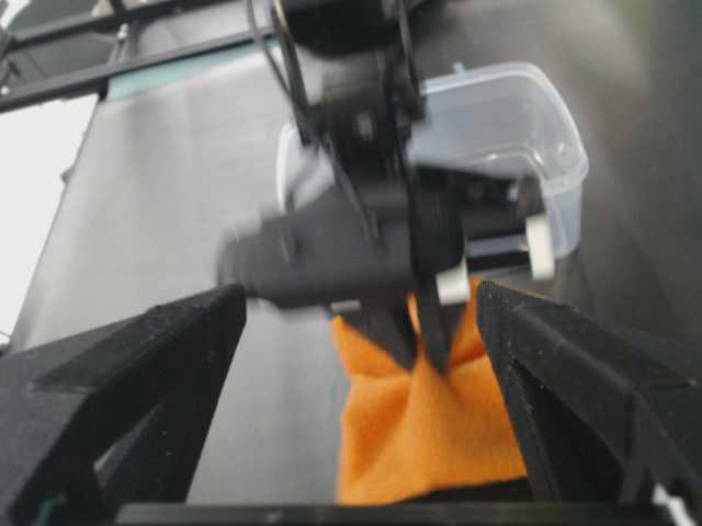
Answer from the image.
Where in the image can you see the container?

(550, 132)

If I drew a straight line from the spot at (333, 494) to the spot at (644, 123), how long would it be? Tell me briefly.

344 millimetres

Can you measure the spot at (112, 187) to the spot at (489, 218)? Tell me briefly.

About 439 millimetres.

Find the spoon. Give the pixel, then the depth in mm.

No spoon in view, so I can't say.

